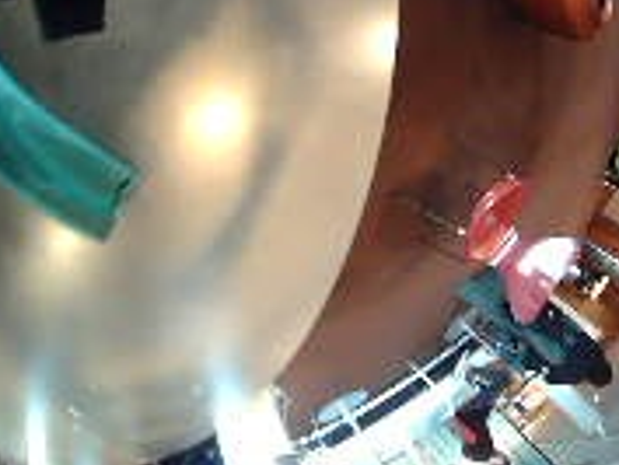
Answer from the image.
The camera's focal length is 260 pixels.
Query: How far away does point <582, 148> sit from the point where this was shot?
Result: 198 centimetres
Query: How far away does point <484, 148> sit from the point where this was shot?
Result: 131 centimetres
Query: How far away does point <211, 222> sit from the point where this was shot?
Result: 14 centimetres
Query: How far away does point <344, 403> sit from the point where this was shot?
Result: 242 centimetres
